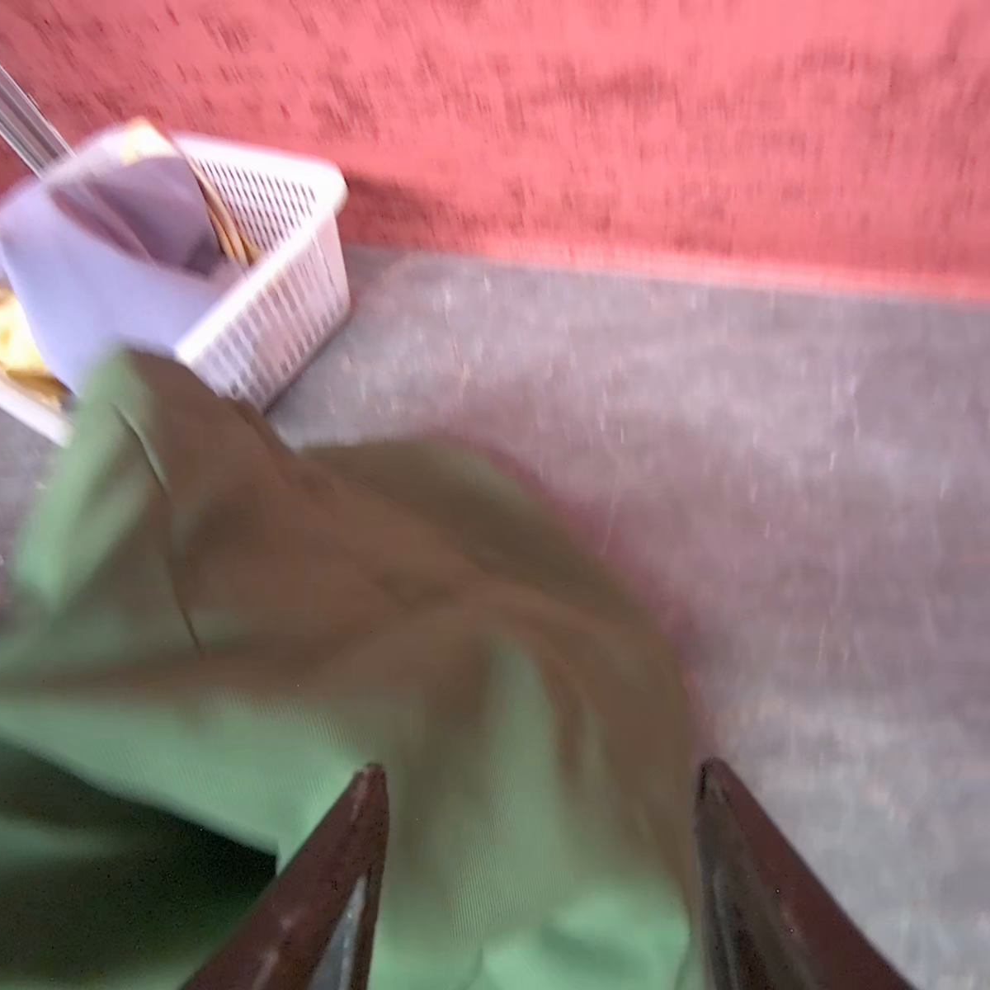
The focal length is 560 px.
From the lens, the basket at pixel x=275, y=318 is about 0.419 metres away.
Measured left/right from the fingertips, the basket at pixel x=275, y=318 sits 0.198 metres to the left.
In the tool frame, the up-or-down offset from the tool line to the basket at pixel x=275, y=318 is 0.006 metres up.
